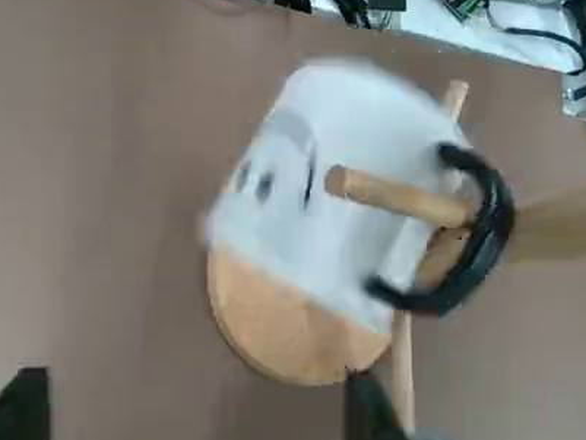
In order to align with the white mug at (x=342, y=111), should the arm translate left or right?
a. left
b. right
b. right
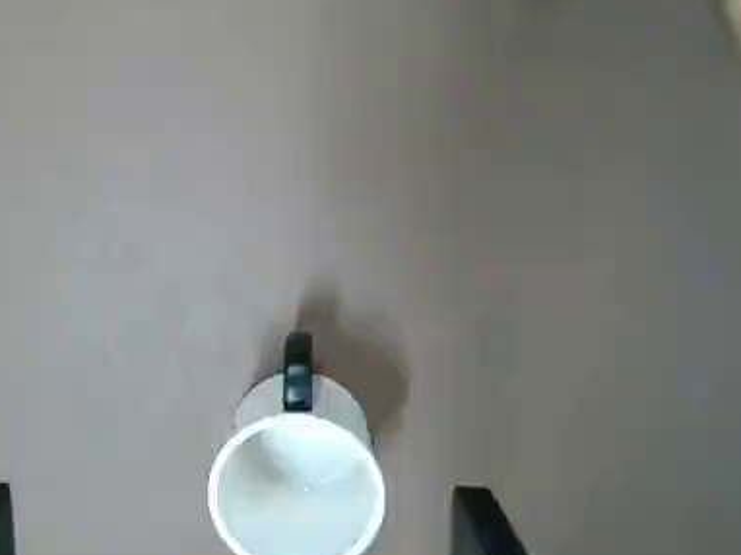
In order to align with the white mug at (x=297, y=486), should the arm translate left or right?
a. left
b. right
b. right
